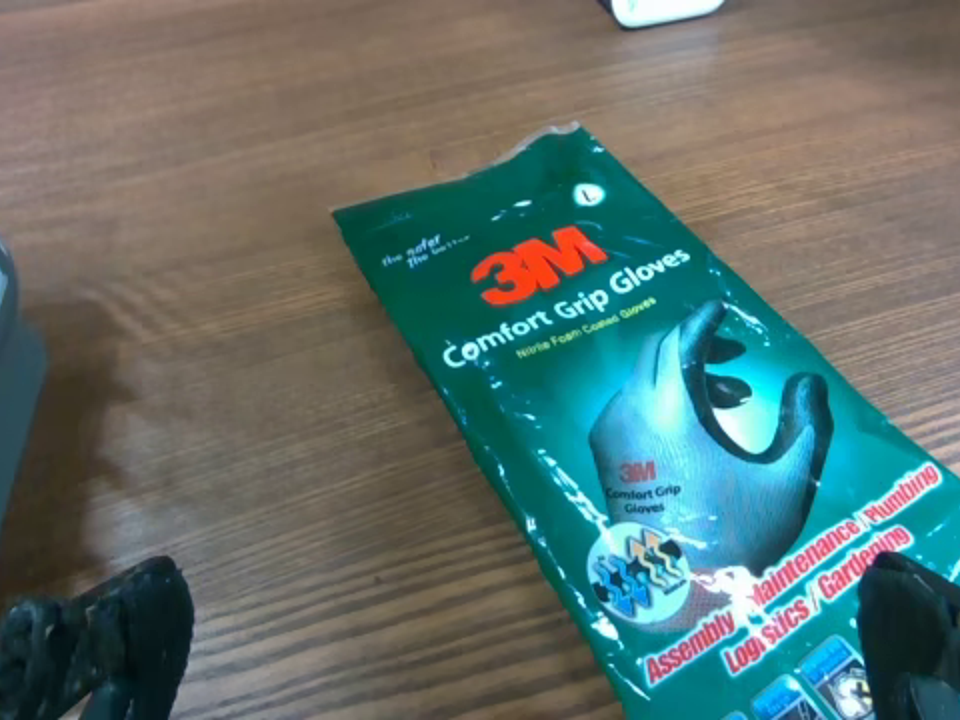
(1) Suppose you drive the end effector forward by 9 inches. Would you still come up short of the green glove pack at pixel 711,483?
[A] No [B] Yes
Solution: A
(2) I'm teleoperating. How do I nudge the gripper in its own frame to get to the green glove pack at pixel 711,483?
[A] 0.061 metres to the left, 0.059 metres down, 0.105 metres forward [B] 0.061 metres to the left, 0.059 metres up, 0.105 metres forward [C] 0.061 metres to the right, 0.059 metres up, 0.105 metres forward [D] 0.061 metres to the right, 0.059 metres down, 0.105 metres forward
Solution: D
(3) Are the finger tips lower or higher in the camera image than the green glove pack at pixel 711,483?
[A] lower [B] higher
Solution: A
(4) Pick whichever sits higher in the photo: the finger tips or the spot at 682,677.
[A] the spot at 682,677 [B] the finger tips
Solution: B
